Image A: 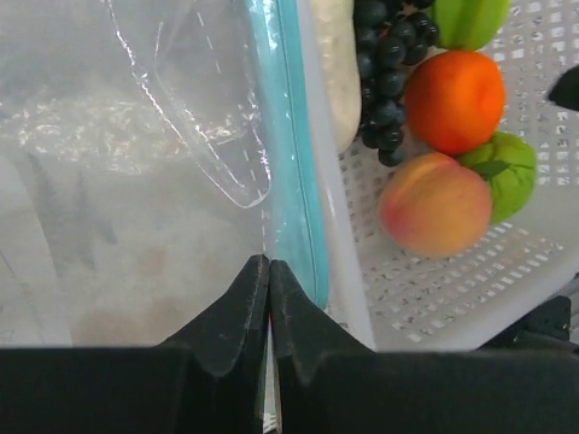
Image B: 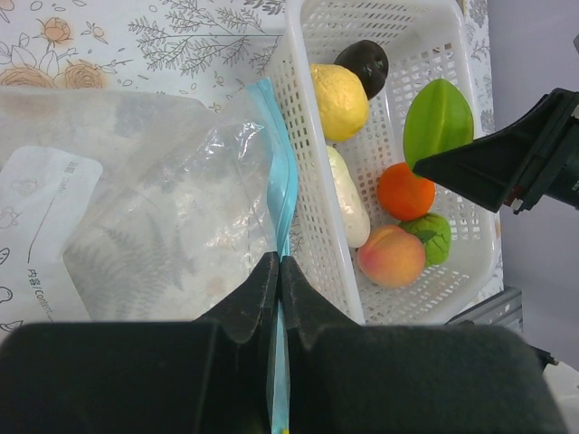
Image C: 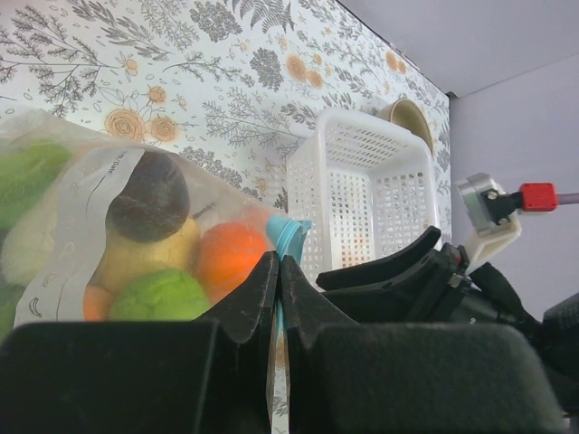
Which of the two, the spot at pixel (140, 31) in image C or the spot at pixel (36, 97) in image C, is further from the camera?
The spot at pixel (140, 31) in image C

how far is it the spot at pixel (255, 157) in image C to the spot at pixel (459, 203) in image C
23.9 inches

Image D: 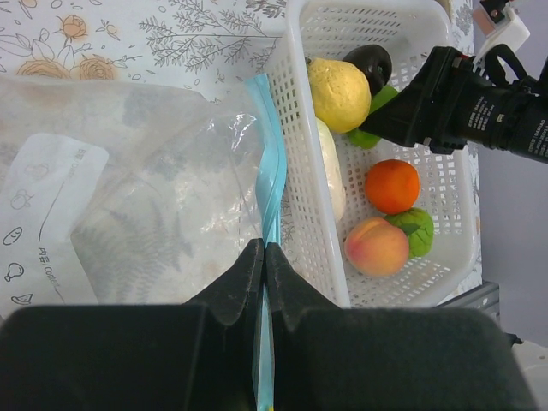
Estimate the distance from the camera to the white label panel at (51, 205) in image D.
10.7 inches

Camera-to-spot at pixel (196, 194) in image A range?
11.7 inches

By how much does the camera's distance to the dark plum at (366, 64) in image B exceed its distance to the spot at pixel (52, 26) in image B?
4.3 inches

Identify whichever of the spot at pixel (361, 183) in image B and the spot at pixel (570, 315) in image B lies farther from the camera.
The spot at pixel (570, 315) in image B

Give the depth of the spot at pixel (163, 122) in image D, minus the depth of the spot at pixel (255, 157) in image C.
-5.7 inches

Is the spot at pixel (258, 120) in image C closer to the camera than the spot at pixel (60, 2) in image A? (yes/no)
No

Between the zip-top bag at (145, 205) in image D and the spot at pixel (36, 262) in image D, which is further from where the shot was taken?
The zip-top bag at (145, 205) in image D

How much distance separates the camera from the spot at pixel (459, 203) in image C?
33.6 inches

